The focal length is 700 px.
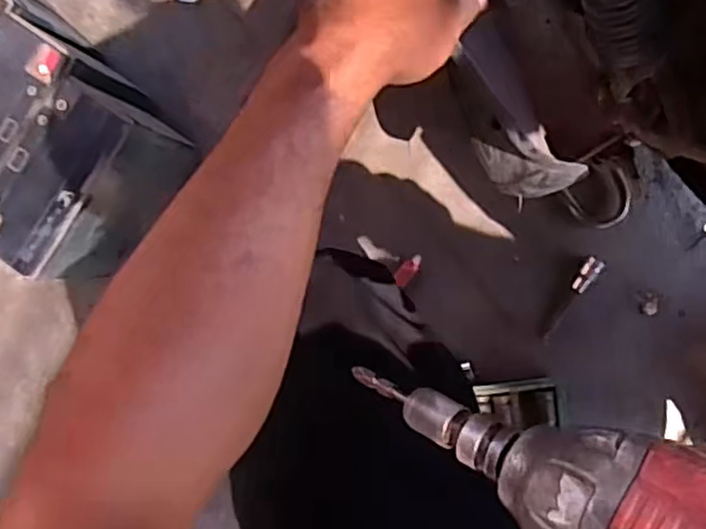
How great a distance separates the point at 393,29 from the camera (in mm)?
358

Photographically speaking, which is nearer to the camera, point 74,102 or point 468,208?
point 74,102

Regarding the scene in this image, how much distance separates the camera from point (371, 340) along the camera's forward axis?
1.663 feet

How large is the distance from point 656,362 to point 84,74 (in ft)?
2.096

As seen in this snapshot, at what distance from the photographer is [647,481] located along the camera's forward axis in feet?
0.655

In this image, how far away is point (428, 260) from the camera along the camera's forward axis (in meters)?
0.772

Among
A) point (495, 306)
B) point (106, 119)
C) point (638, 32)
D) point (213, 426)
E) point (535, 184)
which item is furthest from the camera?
point (495, 306)

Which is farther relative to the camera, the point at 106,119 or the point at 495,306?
the point at 495,306

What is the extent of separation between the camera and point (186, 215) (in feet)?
1.117

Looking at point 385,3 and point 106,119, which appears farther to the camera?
point 106,119

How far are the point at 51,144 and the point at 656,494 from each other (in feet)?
2.008

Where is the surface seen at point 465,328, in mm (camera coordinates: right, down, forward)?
(122, 69, 744)

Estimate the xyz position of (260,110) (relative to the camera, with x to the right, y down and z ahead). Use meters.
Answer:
(-0.043, -0.074, 0.346)

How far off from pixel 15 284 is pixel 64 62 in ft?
1.014

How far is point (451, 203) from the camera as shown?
756 mm

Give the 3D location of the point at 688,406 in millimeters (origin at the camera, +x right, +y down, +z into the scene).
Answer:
(358, 151, 710)

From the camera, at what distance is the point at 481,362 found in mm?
735

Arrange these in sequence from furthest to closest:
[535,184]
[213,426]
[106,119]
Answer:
[106,119] > [535,184] > [213,426]

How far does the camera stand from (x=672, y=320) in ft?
2.342

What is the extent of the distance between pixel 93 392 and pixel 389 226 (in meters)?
0.504

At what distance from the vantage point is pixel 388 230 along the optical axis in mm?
780

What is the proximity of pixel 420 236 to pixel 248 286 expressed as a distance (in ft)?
1.503

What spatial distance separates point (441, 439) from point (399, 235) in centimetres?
52.1
